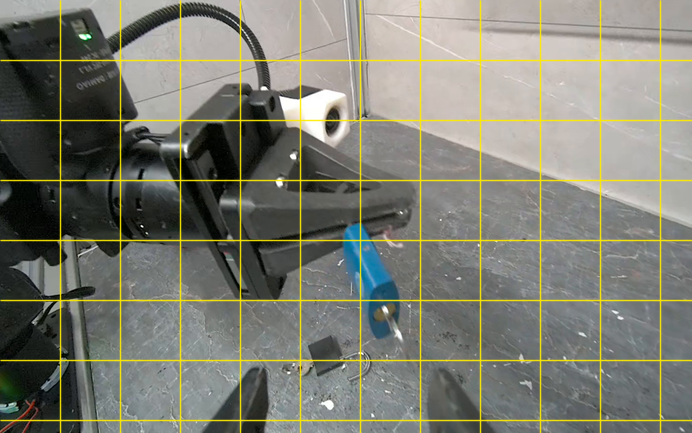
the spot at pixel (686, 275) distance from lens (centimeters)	39.7
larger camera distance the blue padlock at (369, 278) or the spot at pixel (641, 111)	spot at pixel (641, 111)
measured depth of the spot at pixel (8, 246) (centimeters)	17.9
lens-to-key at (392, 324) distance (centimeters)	13.8
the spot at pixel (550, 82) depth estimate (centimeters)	53.7
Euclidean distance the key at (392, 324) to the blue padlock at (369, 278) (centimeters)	2.3
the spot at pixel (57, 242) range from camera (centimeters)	19.3
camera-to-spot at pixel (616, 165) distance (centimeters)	51.5
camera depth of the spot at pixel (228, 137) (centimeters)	14.5
